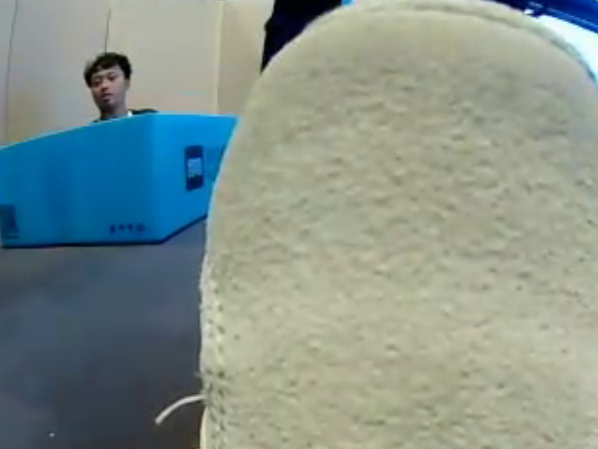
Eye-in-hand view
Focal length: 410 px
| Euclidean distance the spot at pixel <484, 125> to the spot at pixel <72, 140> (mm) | 494 |
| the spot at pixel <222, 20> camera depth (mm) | 2617 |
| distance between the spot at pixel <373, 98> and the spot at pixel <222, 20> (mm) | 2997 |
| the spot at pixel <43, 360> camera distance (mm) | 202 |
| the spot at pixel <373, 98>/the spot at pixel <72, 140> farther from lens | spot at pixel <72, 140> |
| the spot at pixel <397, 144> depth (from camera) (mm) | 46 |
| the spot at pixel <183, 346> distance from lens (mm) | 217 |
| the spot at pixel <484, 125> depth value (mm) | 44 |
